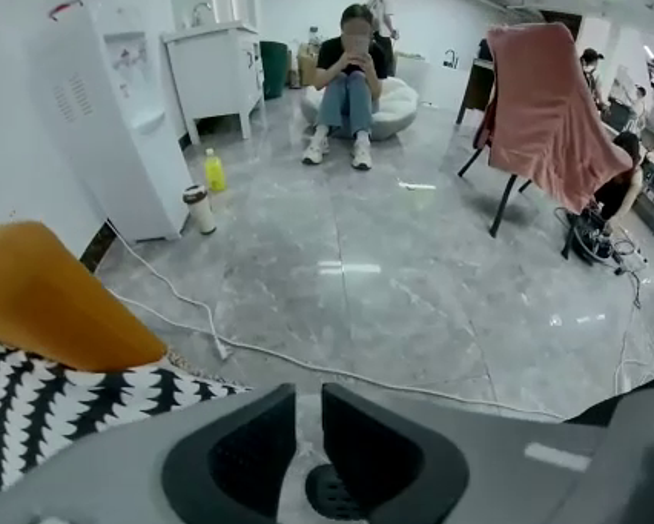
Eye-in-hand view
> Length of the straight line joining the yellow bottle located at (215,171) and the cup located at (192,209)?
About 35.6 centimetres.
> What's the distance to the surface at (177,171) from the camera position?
It's about 80.1 centimetres away.
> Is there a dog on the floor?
No, there isn't.
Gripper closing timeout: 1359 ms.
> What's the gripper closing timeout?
The gripper closing timeout is 1359 ms.
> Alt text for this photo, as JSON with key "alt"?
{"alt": "Wrist-camera view of a room with a shiny grey tiled floor, a seated person, a draped chair and a white cable on the floor"}
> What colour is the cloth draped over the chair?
Dusty pink
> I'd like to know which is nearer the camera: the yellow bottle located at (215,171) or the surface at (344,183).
The yellow bottle located at (215,171).
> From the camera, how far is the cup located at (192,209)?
Estimated at 77.6 centimetres.
